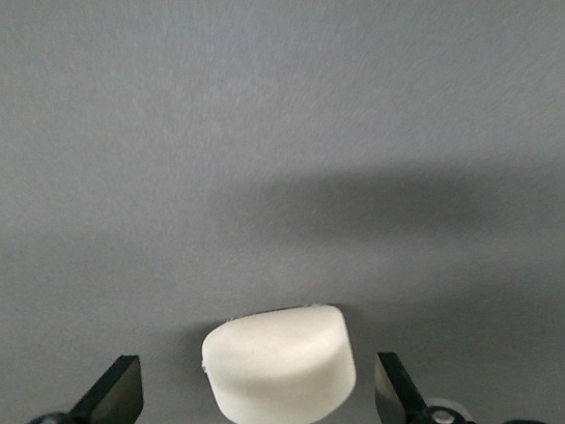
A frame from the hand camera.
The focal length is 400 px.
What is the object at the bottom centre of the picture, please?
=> A white, rounded, block-like object
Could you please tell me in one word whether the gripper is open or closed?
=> Open
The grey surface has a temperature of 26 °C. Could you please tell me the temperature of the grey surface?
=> 26 °C
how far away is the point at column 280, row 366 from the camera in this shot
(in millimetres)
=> Roughly 156 millimetres
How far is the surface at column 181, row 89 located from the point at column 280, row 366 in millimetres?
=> Roughly 120 millimetres
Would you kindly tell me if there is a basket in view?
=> No, there isn't one
